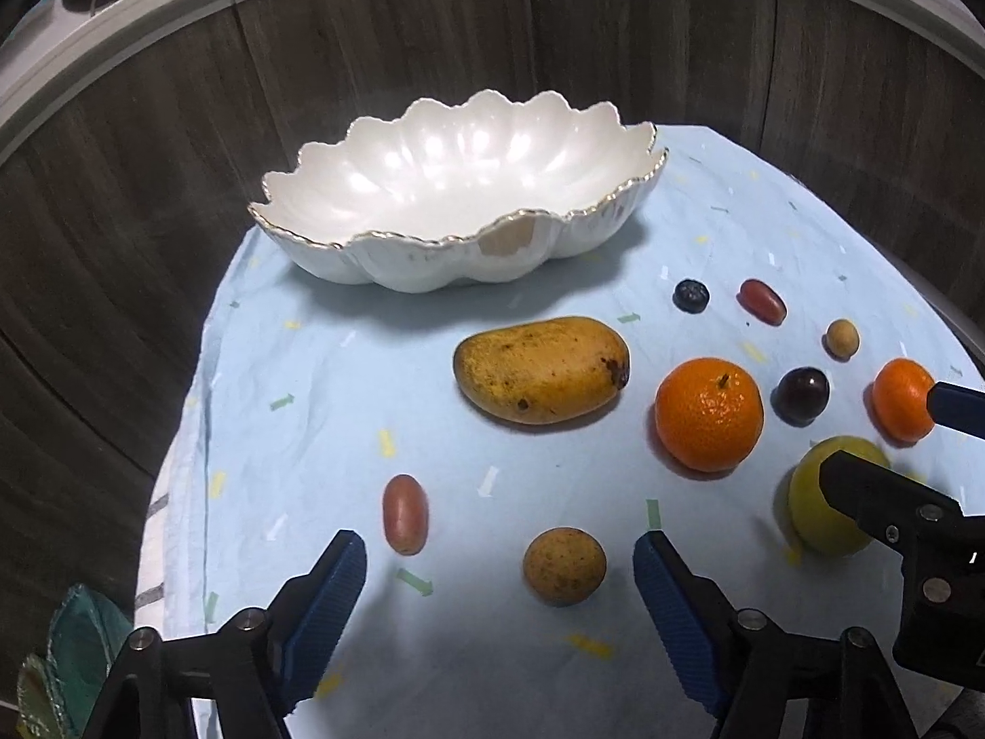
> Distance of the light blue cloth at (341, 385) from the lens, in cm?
20.3 cm
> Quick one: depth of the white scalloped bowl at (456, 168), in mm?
321 mm
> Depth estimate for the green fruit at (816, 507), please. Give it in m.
0.118 m
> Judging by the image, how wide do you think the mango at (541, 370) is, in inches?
1.7 in
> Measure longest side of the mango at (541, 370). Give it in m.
0.071 m
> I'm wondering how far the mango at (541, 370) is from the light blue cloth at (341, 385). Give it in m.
0.106 m
